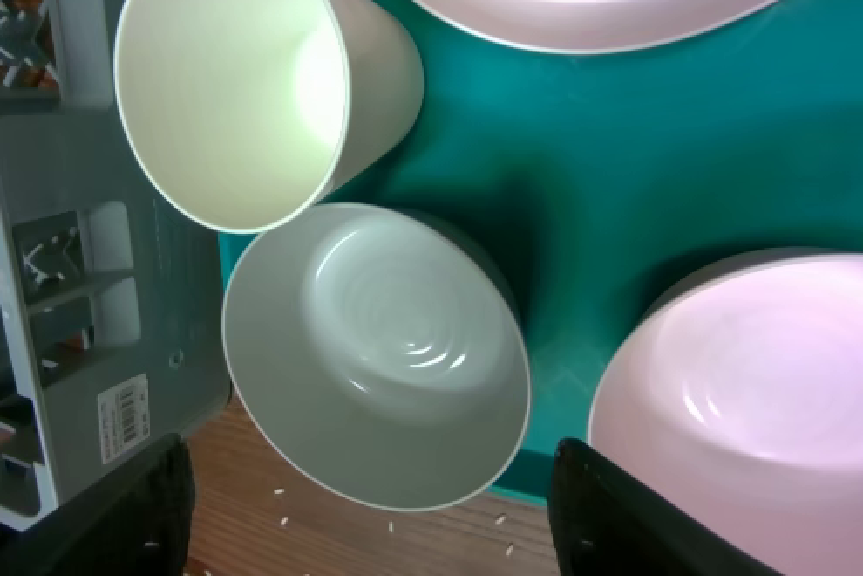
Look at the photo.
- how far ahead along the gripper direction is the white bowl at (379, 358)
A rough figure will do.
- In the gripper's forward direction, the gap from the tips to the white bowl at (379, 358) measures 14 cm.
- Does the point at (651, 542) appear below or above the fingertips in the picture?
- The point at (651, 542) appears below the fingertips in the picture.
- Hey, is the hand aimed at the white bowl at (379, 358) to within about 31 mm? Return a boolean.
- False
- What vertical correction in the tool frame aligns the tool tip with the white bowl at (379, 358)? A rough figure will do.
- The gripper's vertical error to the white bowl at (379, 358), expressed in its own frame, is 7 cm down.
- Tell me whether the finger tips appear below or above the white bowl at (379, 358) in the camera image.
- The finger tips appear below the white bowl at (379, 358) in the camera image.
